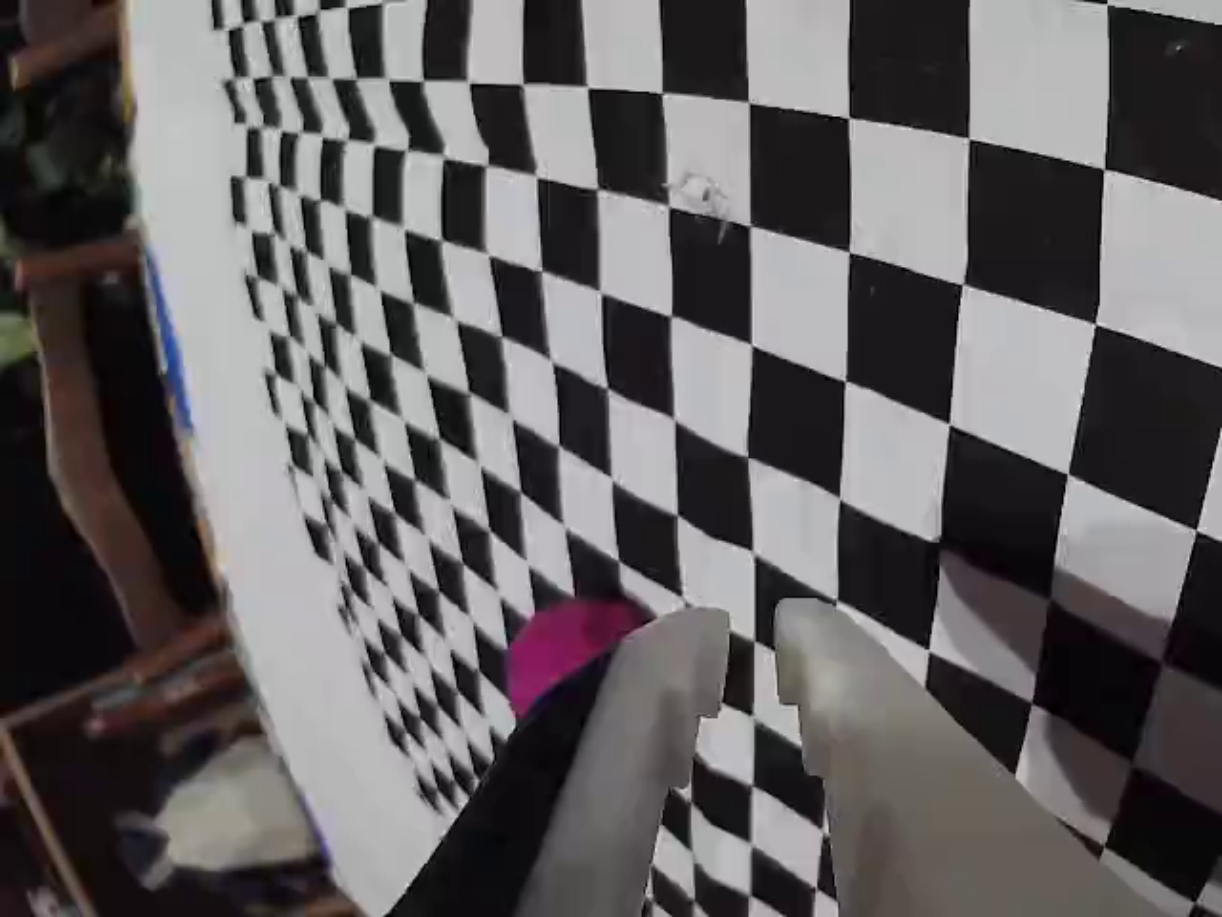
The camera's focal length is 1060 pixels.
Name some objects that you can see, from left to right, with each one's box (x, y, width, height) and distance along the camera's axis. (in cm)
- wooden chair: [13, 233, 128, 59]; 69.5 cm
- wooden chair: [17, 239, 170, 411]; 72.7 cm
- pink round object: [508, 600, 135, 118]; 20.6 cm

